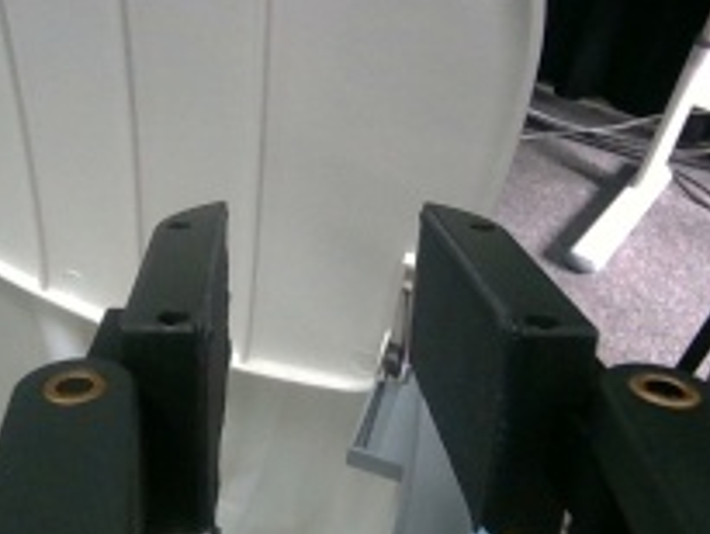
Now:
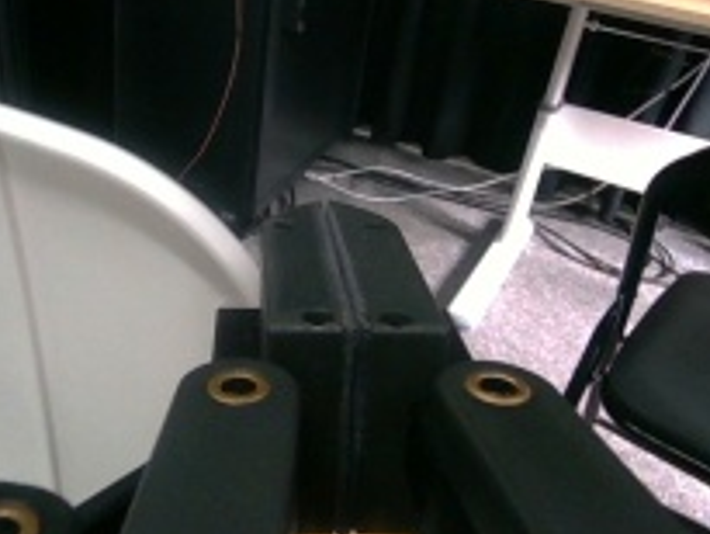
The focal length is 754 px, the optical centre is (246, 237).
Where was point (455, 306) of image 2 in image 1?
[578, 248]
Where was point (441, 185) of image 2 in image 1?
[572, 126]
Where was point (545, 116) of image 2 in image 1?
[701, 52]
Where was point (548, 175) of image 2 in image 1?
[696, 120]
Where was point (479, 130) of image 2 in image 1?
[621, 69]
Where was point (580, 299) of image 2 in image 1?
out of view
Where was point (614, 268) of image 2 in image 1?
out of view
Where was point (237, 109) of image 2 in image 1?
hidden
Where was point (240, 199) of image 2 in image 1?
hidden
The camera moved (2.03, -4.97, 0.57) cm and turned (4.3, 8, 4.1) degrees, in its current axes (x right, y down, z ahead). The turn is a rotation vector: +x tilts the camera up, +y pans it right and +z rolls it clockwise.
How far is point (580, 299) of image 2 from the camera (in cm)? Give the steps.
Match in image 1: out of view, so can't triangulate
Depth: about 172.2 cm
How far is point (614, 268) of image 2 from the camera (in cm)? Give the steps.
Match in image 1: out of view, so can't triangulate
Depth: about 182.1 cm
